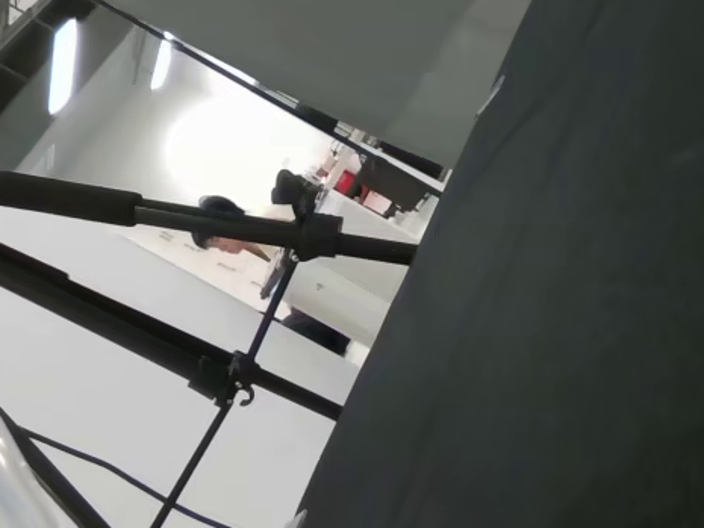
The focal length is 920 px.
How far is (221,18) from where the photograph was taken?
6.788 feet

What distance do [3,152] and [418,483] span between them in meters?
6.679

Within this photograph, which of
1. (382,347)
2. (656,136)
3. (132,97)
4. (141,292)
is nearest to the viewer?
(656,136)

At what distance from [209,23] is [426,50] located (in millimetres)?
511

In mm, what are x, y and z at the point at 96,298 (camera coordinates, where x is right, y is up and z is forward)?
(-242, -33, 879)

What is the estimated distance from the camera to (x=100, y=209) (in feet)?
2.597

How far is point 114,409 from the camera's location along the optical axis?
6.198 ft

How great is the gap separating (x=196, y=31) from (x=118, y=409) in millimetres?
874

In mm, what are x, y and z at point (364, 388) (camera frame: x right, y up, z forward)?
(8, -82, 612)

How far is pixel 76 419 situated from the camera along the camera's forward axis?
6.085ft

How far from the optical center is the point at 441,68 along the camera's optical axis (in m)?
1.975

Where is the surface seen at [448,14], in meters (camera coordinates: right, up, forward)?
(0.195, 0.503, 1.853)

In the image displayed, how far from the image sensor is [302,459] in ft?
6.505

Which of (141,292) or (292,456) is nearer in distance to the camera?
(292,456)

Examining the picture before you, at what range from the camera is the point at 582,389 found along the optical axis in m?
0.268

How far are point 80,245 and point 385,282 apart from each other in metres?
0.835

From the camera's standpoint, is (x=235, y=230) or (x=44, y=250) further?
(x=44, y=250)

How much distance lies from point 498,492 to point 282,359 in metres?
2.244

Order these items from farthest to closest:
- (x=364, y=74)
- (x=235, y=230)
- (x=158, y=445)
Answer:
1. (x=364, y=74)
2. (x=158, y=445)
3. (x=235, y=230)

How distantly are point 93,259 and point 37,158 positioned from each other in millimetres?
4595

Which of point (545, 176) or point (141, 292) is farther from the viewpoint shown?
point (141, 292)

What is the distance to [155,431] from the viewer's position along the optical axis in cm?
188.9

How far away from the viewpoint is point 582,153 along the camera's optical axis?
1.345 ft
